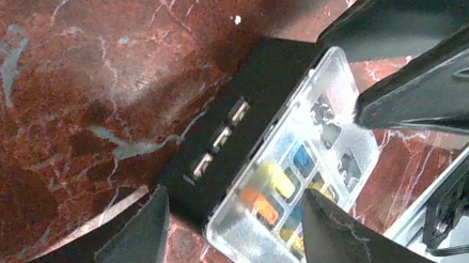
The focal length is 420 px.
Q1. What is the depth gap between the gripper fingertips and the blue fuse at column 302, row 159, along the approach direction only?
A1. 0.6in or so.

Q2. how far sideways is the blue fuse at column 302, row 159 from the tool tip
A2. From here, 1.3in to the right.

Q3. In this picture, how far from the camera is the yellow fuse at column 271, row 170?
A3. Its depth is about 5.9in.

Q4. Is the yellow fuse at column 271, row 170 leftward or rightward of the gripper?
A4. I'm going with right.

